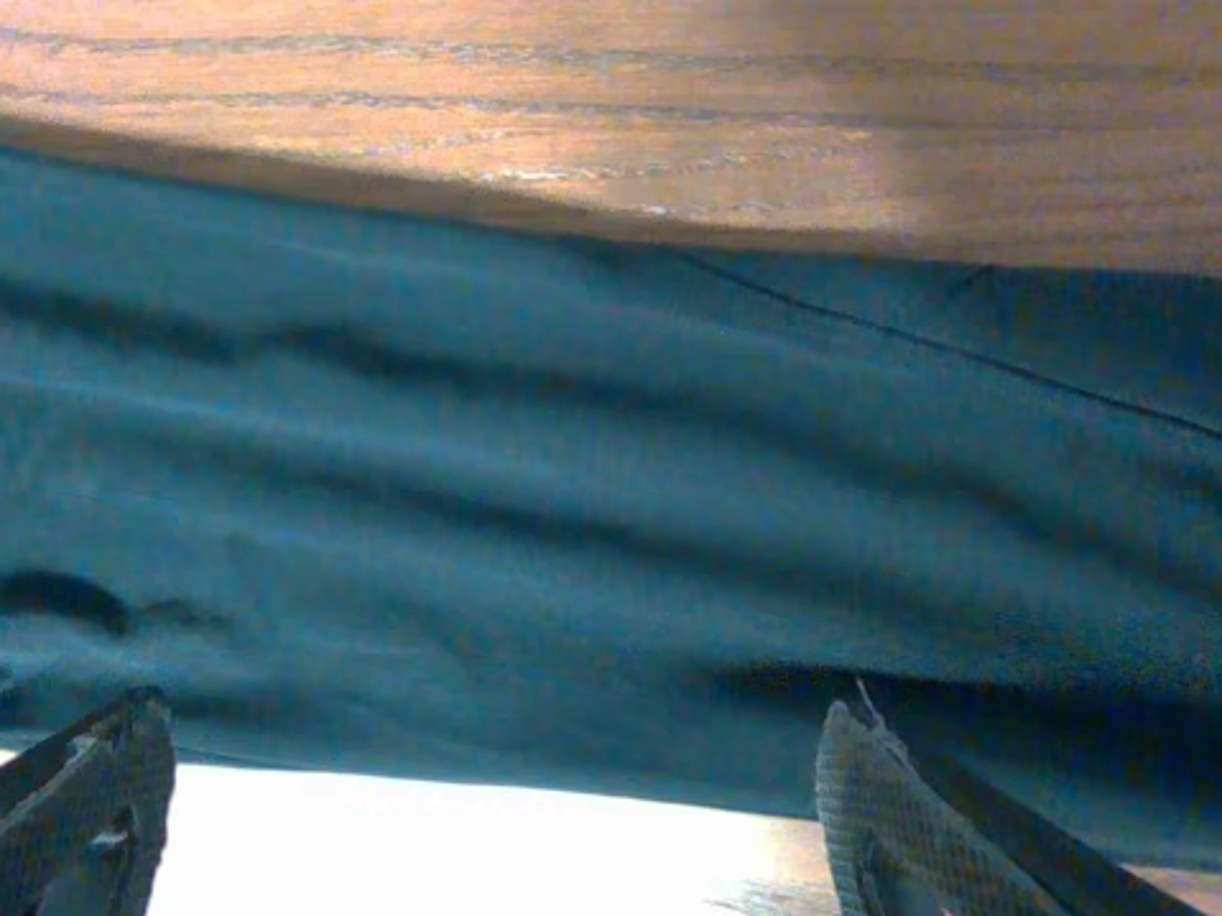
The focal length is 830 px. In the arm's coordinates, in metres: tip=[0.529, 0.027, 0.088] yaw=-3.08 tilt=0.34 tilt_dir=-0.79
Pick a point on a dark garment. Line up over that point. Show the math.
Dark garment: at (501, 501)
Spot straight below the gripper: (595, 537)
Offset right in the image ~ -0.022 m
Offset up in the image ~ 0.007 m
Image right, in the arm's axes = (cos(yaw), sin(yaw)) = (cos(-3.08), sin(-3.08)) = (-0.998, -0.062)
Image up, in the arm's axes = (-sin(yaw), cos(yaw)) = (0.062, -0.998)
Move = offset right * image right + offset up * image up = -0.022 * (-0.998, -0.062) + 0.007 * (0.062, -0.998) = (0.022, -0.006) m
Goal = tip + move = (0.529, 0.027) + (0.022, -0.006) = (0.551, 0.021) m
Length of the move = sqrt(0.022**2 + (-0.006)**2) = 0.023 m
Lined up already (within 0.02 m)? 0.023 >= 0.02, so no
